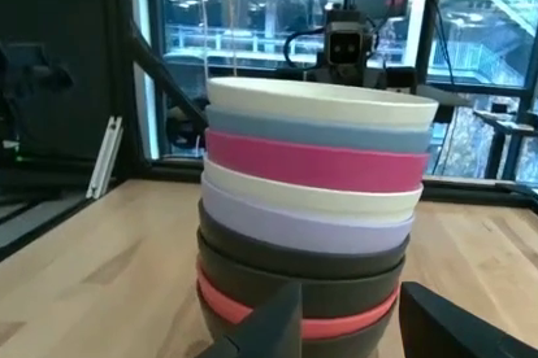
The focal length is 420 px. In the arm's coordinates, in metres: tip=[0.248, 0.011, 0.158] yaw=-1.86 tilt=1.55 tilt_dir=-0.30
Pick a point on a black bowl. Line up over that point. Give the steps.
Black bowl: pixel (300, 263)
Spot straight below the gripper: below the picture
Gap right in the picture ≈ -0.014 m
Gap up in the picture ≈ 0.112 m
Picture right, in the arm's axes = (cos(yaw), sin(yaw)) = (cos(-1.86), sin(-1.86)) = (-0.285, -0.958)
Picture up, in the arm's axes = (-sin(yaw), cos(yaw)) = (0.958, -0.285)
Move = gap right × picture right + gap up × picture up = -0.014 × (-0.285, -0.958) + 0.112 × (0.958, -0.285) = (0.111, -0.019) m
New position = tip + move = (0.248, 0.011) + (0.111, -0.019) = (0.359, -0.008) m
Distance to move = √(0.111² + (-0.019)²) = 0.113 m
Lined up to begin with (within 0.02 m)? 0.113 ≥ 0.02, so no
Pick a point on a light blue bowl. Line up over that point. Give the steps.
Light blue bowl: pixel (303, 131)
Spot straight below the gripper: below the picture
Gap right in the picture ≈ -0.019 m
Gap up in the picture ≈ 0.119 m
Picture right, in the arm's axes = (cos(yaw), sin(yaw)) = (cos(-1.86), sin(-1.86)) = (-0.285, -0.958)
Picture up, in the arm's axes = (-sin(yaw), cos(yaw)) = (0.958, -0.285)
Move = gap right × picture right + gap up × picture up = -0.019 × (-0.285, -0.958) + 0.119 × (0.958, -0.285) = (0.119, -0.016) m
New position = tip + move = (0.248, 0.011) + (0.119, -0.016) = (0.367, -0.005) m
Distance to move = √(0.119² + (-0.016)²) = 0.120 m
Lined up to begin with (within 0.02 m)? 0.120 ≥ 0.02, so no
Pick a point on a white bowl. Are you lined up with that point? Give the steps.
White bowl: pixel (295, 99)
Spot straight below the gripper: below the picture
Gap right in the picture ≈ -0.023 m
Gap up in the picture ≈ 0.120 m
Picture right, in the arm's axes = (cos(yaw), sin(yaw)) = (cos(-1.86), sin(-1.86)) = (-0.285, -0.958)
Picture up, in the arm's axes = (-sin(yaw), cos(yaw)) = (0.958, -0.285)
Move = gap right × picture right + gap up × picture up = -0.023 × (-0.285, -0.958) + 0.120 × (0.958, -0.285) = (0.122, -0.012) m
New position = tip + move = (0.248, 0.011) + (0.122, -0.012) = (0.370, -0.001) m
Distance to move = √(0.122² + (-0.012)²) = 0.123 m
Lined up (within 0.02 m)? 0.123 ≥ 0.02, so no
